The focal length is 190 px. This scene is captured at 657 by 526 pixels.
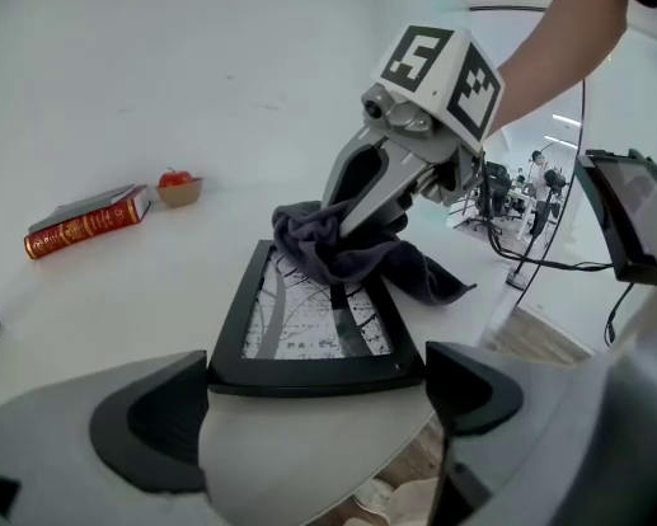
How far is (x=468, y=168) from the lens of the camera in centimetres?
12.9

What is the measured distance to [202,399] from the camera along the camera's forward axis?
76 millimetres

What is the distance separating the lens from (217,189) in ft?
1.60

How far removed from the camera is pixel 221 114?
0.40 metres

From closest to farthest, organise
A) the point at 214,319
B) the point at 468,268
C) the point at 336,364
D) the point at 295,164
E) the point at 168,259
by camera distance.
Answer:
1. the point at 336,364
2. the point at 214,319
3. the point at 168,259
4. the point at 468,268
5. the point at 295,164

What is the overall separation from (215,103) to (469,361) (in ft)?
2.18

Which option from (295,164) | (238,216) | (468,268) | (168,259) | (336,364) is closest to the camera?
(336,364)

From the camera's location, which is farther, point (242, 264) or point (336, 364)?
point (242, 264)

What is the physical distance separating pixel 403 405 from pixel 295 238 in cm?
14.8

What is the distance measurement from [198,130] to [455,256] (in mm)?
637

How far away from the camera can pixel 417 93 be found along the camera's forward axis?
0.09 meters

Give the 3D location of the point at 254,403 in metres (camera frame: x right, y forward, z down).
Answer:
(-0.036, 0.081, 0.073)

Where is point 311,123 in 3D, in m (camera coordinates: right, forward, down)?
(-0.048, 0.556, -0.467)

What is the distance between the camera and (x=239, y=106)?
410 mm

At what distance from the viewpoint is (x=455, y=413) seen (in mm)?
70

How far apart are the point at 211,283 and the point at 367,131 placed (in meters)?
0.21

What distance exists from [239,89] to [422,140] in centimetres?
56.4

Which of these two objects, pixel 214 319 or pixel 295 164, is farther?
pixel 295 164

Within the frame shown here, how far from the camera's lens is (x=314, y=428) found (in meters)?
0.07

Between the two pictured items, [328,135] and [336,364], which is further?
[328,135]

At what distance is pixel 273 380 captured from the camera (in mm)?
83

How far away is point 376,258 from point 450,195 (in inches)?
4.09

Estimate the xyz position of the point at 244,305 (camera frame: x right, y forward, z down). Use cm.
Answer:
(-5.8, 12.3, 3.0)
